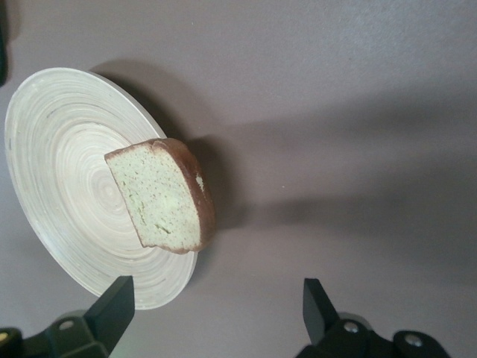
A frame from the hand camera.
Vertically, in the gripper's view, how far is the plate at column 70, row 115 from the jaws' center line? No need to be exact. up: 11cm
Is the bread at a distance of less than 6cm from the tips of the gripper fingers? no
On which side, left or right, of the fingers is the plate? left
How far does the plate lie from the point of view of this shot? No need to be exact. 33cm
